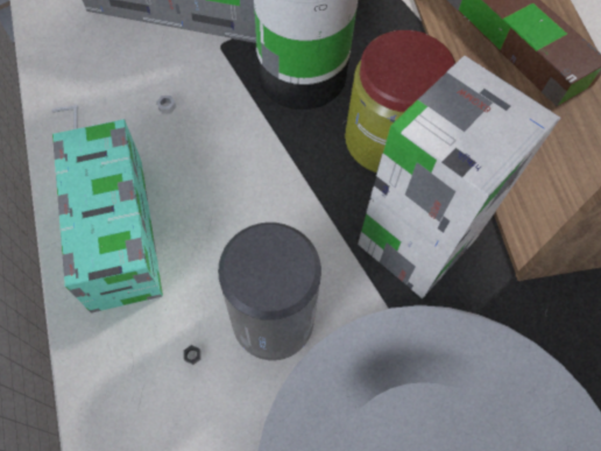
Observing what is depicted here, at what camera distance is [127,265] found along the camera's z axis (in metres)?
0.438

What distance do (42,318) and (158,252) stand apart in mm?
686

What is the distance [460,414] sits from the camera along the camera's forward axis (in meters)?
0.464

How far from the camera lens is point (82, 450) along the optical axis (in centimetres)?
44.9

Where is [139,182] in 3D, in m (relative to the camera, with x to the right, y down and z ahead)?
(-0.136, -0.036, 0.499)

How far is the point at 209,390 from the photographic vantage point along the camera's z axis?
0.469 meters

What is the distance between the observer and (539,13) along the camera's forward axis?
583 mm

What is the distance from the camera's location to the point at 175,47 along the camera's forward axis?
2.007 feet

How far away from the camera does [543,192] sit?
542 mm

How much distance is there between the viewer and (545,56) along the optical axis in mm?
561

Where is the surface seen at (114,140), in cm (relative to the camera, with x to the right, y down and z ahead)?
(-15.2, -6.9, 48.3)
